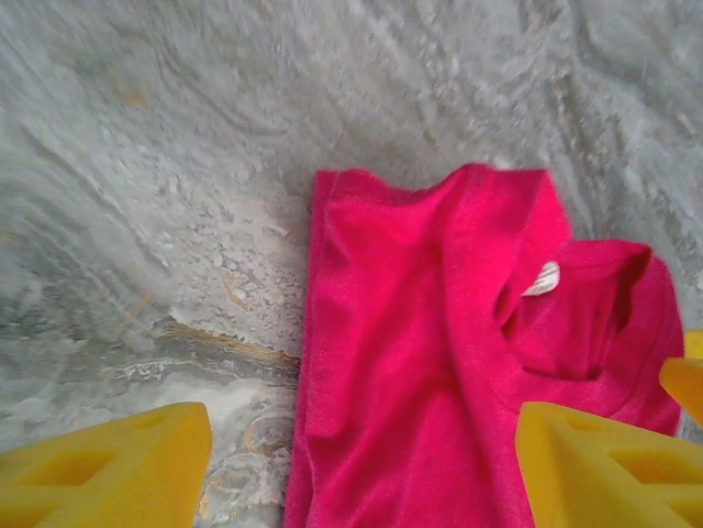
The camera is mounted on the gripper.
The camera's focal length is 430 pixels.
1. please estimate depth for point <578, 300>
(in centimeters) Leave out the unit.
24.5
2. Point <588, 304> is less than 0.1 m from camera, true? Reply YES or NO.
NO
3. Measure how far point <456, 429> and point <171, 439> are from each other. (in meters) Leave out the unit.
0.133
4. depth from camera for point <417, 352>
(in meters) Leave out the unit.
0.175
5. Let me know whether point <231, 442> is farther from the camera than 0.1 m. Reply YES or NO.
YES
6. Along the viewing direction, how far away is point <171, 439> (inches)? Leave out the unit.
3.0
